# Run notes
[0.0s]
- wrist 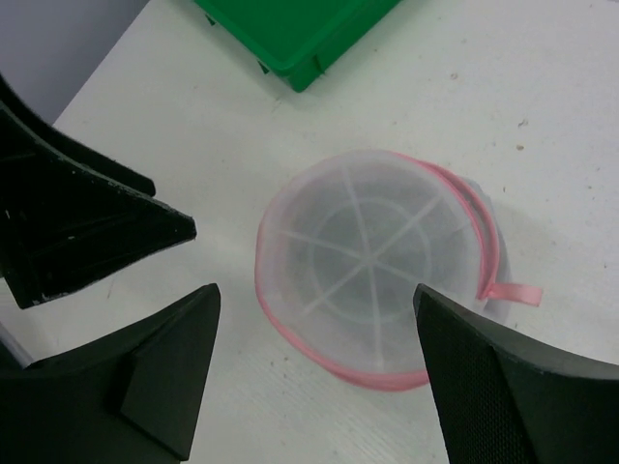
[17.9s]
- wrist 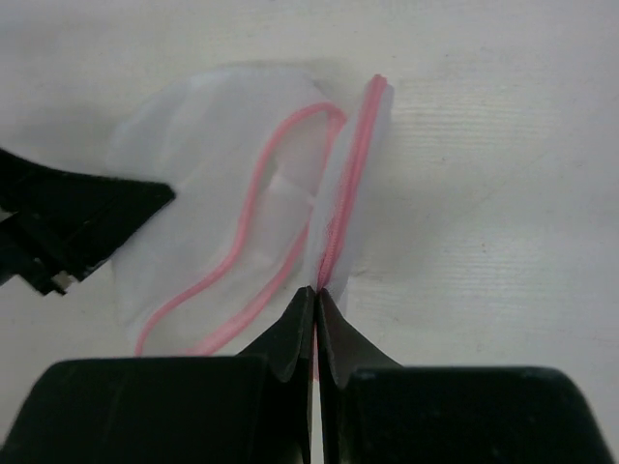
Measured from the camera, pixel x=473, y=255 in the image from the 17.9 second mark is 0.278 m away.
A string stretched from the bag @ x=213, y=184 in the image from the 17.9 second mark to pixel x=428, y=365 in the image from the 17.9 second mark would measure 0.282 m.
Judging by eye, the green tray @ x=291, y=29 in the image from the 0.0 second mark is 0.484 m from the camera.
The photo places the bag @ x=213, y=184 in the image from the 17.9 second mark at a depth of 0.296 m.
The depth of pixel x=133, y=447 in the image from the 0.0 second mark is 0.082 m.
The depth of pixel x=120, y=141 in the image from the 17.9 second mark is 0.310 m.
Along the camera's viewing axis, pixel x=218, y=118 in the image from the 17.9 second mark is 0.288 m out.
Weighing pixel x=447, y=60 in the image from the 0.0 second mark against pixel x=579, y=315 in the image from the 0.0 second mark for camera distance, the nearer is pixel x=579, y=315 in the image from the 0.0 second mark.
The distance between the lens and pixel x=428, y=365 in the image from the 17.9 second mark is 0.034 m.
